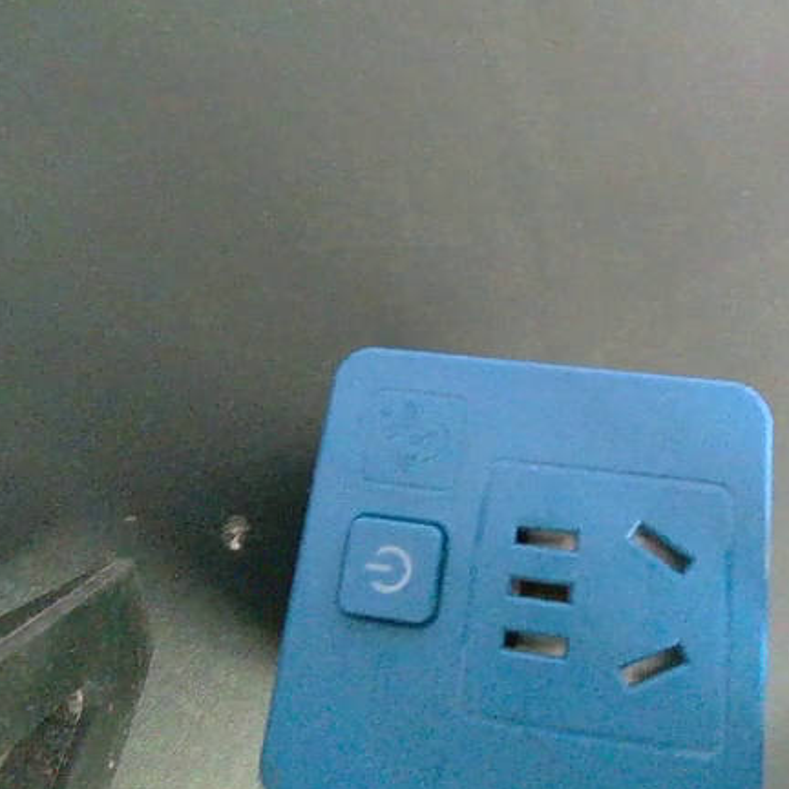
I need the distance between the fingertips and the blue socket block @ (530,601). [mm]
12 mm.
